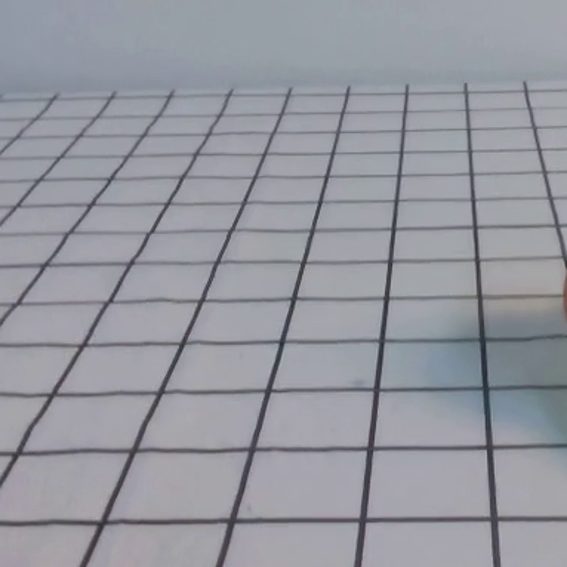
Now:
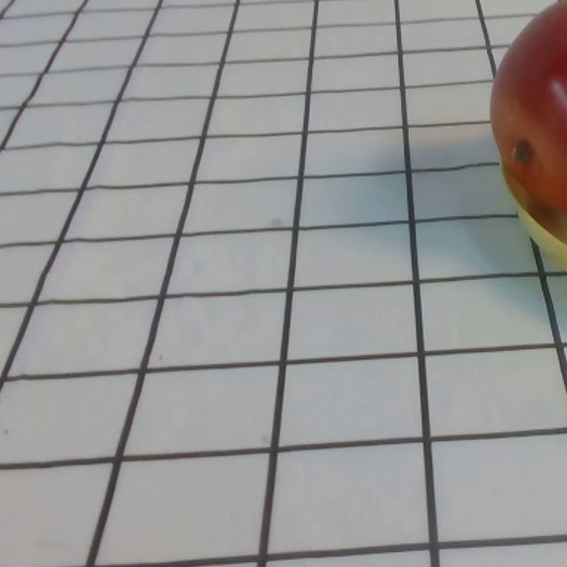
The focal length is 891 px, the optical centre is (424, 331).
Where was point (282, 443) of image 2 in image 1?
out of view
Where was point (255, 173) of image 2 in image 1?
[340, 335]
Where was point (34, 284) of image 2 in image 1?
[136, 432]
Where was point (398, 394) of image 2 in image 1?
[472, 559]
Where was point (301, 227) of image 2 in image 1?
[381, 388]
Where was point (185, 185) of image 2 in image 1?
[276, 344]
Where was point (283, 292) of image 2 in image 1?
[364, 450]
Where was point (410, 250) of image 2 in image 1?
[484, 417]
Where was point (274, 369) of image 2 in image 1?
[355, 527]
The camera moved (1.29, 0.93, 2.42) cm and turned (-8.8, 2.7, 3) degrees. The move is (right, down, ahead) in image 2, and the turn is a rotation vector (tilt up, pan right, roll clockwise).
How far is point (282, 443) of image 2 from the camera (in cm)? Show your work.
Same point in image 1: out of view, so can't triangulate
Depth ≈ 28.2 cm
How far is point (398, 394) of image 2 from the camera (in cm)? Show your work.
Same point in image 1: (472, 559)
Lens distortion: small
Without the rotation = (472, 559) rotated by (8.8, -2.7, -3) degrees = (437, 416)
Shift in x = 437 - 398 = 39 px
Pixels from centre = 437 - 424 = 13 px
Depth = (focal length · move right - pixels from centre · move ahead) / shift = (891 · 1.29 - 13 · 2.42) / 39 = (1149.39 - 31.46) / 39 = 1117.93 / 39 = 28.7 cm
